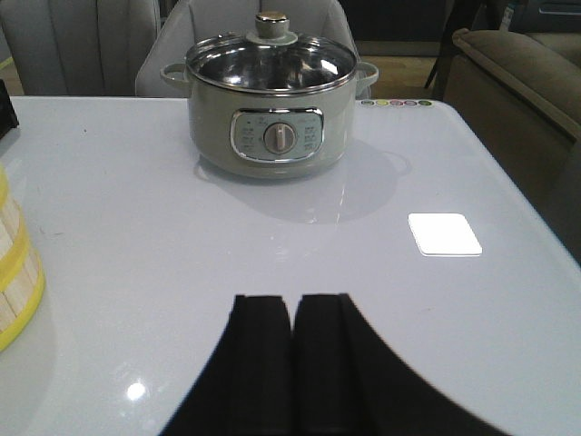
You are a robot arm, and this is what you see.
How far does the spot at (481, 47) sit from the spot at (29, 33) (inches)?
55.9
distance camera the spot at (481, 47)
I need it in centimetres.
149.5
